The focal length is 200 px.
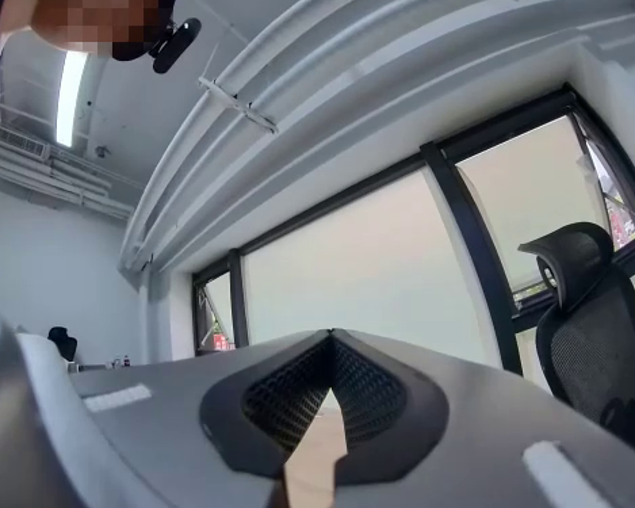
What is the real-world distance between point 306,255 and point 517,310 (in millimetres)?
1158

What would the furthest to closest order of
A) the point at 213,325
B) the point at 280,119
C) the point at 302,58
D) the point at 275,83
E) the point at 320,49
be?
the point at 213,325, the point at 280,119, the point at 275,83, the point at 302,58, the point at 320,49

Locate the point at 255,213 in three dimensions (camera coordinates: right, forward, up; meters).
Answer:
(-0.390, 1.235, 0.247)

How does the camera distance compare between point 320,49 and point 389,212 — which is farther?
point 389,212

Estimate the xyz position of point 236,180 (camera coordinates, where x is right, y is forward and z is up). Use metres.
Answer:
(-0.544, 1.256, 0.471)

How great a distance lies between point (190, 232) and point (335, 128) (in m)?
1.62

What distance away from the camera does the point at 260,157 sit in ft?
3.61

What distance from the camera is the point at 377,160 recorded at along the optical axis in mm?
937

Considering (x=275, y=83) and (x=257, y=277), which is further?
(x=257, y=277)

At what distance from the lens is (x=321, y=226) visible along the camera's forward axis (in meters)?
1.31

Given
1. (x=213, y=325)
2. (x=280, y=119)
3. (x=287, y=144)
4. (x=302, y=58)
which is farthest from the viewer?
(x=213, y=325)

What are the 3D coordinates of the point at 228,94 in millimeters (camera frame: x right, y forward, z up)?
(-390, 671, 651)

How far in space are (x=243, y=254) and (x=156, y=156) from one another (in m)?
1.84

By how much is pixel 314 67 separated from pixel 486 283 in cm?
110.3

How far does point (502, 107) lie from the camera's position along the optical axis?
1.959 ft

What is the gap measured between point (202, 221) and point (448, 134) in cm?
188.6

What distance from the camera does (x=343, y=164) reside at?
933 millimetres

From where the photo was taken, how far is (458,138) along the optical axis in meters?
0.75

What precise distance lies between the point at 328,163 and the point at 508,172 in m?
0.90

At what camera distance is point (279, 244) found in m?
1.52

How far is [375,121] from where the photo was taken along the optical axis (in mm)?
765

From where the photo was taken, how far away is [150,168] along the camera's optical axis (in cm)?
219.6

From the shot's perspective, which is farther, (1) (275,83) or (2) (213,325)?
(2) (213,325)
